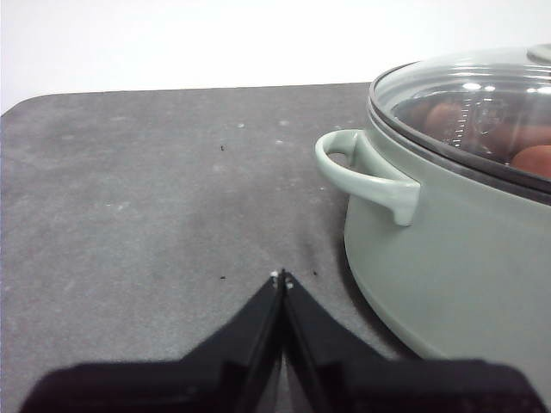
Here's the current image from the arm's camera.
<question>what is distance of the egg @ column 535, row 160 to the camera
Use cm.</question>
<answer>28.7</answer>
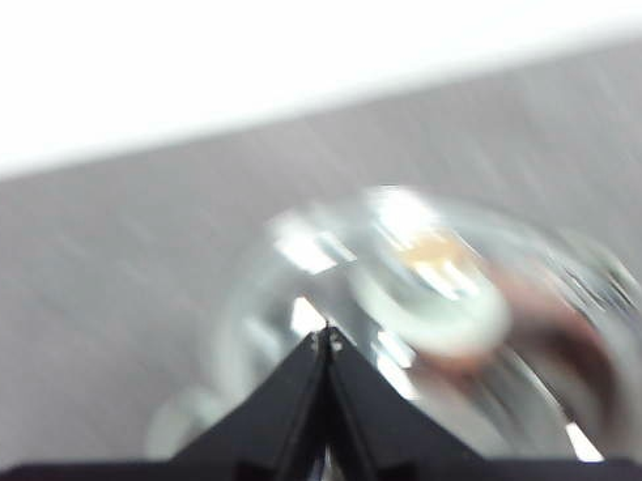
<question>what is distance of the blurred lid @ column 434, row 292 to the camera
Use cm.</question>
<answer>28.1</answer>
